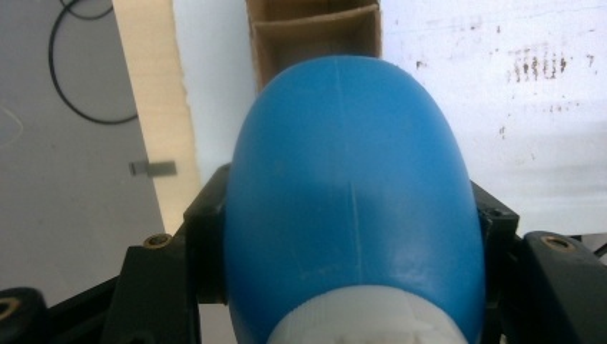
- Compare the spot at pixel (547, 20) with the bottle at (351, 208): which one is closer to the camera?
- The bottle at (351, 208).
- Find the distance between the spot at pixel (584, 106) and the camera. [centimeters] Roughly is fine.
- 40 centimeters.
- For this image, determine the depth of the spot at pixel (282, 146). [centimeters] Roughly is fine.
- 7 centimeters.
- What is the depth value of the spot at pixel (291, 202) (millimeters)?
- 68 millimeters.
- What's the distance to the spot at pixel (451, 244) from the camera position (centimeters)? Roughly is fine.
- 7 centimeters.
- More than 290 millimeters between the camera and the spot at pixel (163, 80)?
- Yep.
